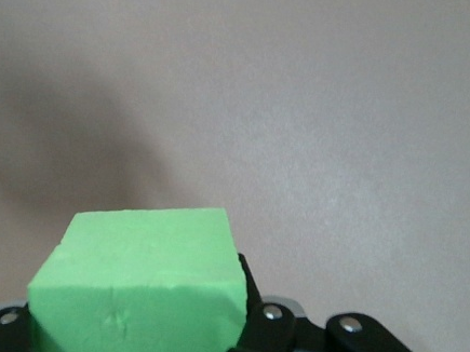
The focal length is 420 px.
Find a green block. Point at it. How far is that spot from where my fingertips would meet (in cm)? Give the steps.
Where the fingertips would meet: pixel (152, 270), depth ≈ 16.4 cm
Green block: pixel (139, 292), depth ≈ 10.7 cm
Forward = object depth - fingertip depth = 10.7 - 16.4 = -5.7 cm
Right of the fingertips ≈ 0.1 cm
Down from the fingertips ≈ -1.5 cm
Straight-line distance = √(forward² + right² + down²) = √((-5.7)² + 0.1² + (-1.5)²) = 5.9 cm
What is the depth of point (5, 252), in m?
0.267
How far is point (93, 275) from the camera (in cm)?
11.2
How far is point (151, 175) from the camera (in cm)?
26.8
